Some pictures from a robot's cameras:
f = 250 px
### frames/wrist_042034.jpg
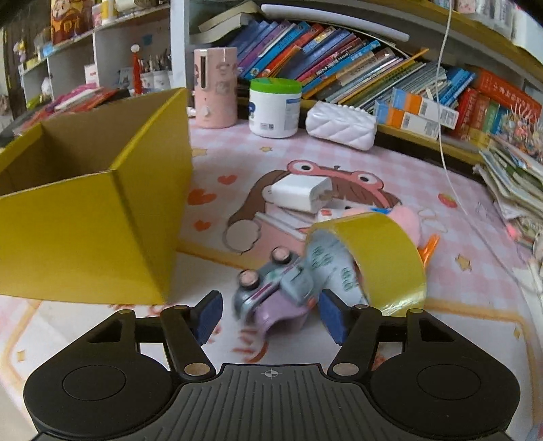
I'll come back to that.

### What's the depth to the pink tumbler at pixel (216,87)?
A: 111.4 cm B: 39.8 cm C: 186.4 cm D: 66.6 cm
B

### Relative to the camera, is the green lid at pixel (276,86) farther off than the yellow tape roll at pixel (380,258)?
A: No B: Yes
B

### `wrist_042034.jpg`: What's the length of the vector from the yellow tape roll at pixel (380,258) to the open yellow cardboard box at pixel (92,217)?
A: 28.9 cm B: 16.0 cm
B

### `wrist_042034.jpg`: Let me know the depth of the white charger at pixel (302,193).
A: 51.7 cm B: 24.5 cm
B

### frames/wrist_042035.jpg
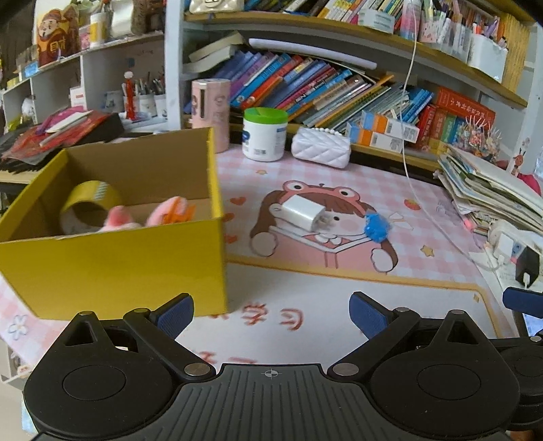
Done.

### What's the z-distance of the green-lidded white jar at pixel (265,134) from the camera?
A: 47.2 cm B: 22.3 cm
A

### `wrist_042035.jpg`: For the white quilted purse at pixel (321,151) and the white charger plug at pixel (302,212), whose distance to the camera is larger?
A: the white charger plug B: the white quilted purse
B

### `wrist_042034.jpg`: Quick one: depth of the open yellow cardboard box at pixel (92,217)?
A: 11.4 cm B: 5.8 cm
A

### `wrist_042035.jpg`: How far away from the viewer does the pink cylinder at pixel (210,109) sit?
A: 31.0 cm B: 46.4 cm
B

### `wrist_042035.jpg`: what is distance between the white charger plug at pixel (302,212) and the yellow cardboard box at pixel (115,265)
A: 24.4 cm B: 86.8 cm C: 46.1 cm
A

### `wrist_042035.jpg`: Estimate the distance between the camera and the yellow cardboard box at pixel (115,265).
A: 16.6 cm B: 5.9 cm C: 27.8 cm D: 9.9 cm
A

